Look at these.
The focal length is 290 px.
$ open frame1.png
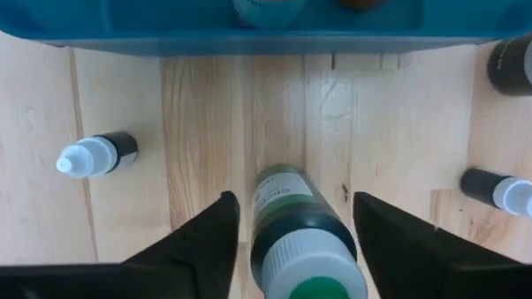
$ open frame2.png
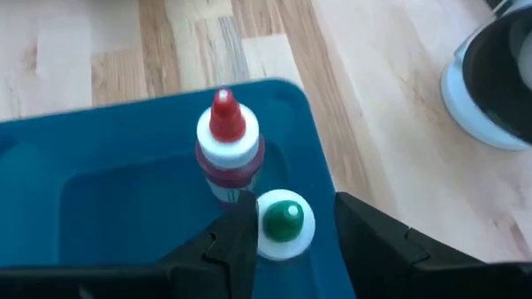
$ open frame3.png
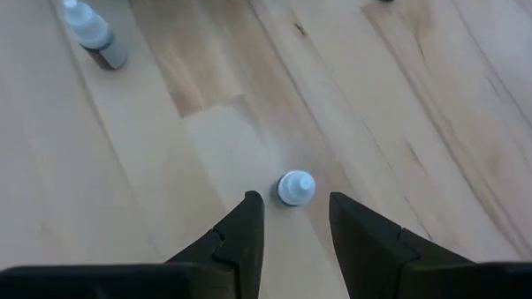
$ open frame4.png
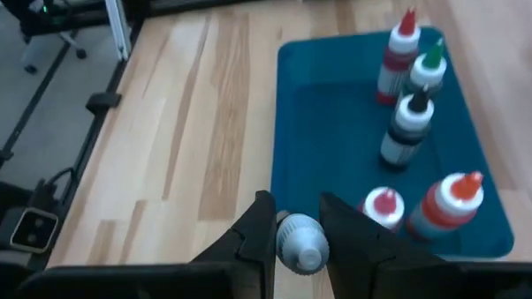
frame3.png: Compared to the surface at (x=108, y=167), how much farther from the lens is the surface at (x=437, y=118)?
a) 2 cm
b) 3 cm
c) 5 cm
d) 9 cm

b) 3 cm

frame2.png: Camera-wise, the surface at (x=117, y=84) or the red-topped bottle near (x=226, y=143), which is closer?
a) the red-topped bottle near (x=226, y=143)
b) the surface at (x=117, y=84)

a) the red-topped bottle near (x=226, y=143)

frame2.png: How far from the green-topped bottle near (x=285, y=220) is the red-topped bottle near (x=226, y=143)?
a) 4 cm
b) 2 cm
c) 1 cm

a) 4 cm

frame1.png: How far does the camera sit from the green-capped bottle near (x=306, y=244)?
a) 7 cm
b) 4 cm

a) 7 cm

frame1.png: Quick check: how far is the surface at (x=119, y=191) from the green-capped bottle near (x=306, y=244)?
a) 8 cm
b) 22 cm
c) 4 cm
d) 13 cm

d) 13 cm

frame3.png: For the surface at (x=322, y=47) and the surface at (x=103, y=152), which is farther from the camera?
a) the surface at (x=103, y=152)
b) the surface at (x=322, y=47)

b) the surface at (x=322, y=47)

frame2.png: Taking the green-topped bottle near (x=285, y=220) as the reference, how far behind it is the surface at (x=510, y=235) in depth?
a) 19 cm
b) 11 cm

b) 11 cm

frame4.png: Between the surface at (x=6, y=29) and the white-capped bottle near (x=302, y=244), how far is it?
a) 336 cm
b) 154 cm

a) 336 cm

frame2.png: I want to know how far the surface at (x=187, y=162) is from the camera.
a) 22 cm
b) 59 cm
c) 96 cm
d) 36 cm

a) 22 cm

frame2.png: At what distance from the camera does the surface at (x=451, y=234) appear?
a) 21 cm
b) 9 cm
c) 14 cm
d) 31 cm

a) 21 cm

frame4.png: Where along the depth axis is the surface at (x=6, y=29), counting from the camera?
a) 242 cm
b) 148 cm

a) 242 cm

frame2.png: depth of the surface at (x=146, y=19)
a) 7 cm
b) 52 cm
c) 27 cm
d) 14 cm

c) 27 cm

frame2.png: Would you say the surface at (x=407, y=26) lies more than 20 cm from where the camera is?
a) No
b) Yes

b) Yes

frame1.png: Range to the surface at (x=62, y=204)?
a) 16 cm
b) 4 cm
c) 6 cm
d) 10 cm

a) 16 cm

